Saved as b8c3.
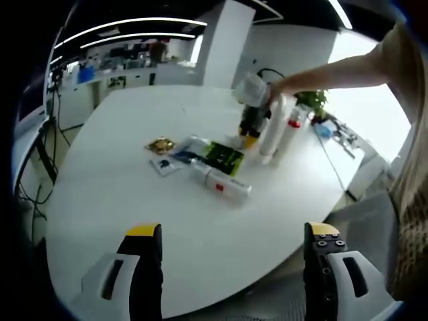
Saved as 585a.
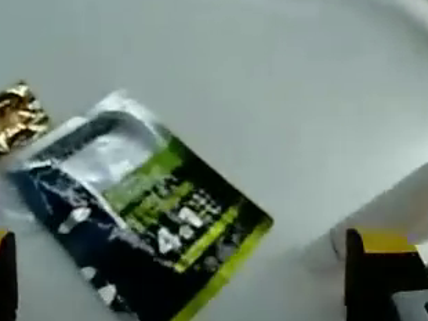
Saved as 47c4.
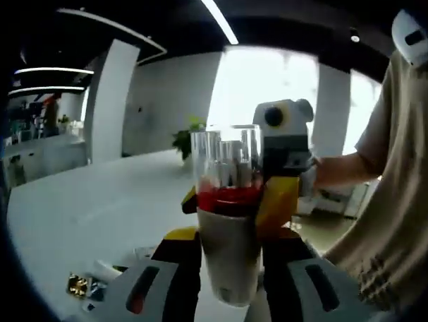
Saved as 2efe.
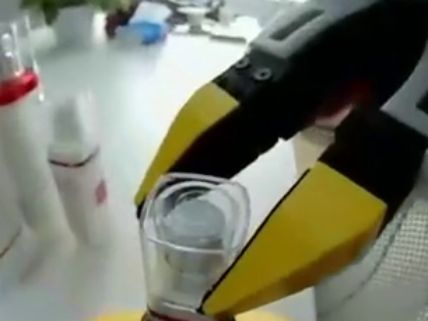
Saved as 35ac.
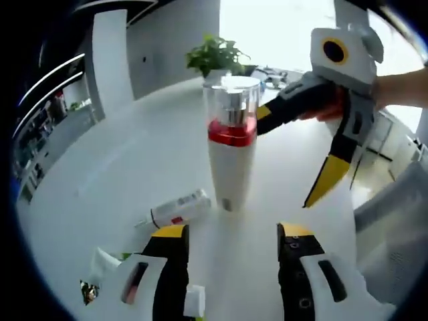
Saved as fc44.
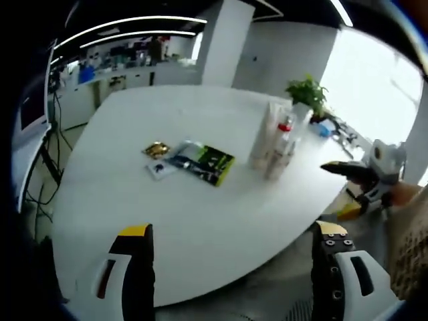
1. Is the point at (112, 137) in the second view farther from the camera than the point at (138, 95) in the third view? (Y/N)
N
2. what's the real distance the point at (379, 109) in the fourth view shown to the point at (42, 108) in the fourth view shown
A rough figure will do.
157 millimetres
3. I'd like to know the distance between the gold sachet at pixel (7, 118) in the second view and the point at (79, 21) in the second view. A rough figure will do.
146 millimetres
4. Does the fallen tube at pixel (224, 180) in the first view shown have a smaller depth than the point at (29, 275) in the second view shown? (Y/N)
N
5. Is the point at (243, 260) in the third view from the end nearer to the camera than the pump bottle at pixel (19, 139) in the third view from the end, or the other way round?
the point at (243, 260) in the third view from the end
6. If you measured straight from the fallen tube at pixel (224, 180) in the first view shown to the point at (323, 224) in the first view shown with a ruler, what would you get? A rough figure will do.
185 millimetres
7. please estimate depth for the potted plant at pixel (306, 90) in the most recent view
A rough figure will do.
816 millimetres
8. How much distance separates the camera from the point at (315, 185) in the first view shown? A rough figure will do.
354 millimetres
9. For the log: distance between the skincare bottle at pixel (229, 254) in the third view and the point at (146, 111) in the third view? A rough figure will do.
3245 millimetres
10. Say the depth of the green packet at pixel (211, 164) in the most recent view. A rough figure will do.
347 millimetres
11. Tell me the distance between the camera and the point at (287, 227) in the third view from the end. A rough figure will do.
65 millimetres
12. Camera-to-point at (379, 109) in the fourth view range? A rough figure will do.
68 millimetres
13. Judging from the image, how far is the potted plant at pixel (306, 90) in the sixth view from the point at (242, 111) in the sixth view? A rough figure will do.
574 millimetres
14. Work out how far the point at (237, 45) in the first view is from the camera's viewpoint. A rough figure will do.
2077 millimetres
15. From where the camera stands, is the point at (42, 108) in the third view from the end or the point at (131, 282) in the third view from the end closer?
the point at (42, 108) in the third view from the end
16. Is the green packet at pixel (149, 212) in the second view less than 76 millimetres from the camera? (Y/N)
N
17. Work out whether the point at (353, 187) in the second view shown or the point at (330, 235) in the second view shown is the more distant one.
the point at (353, 187) in the second view shown
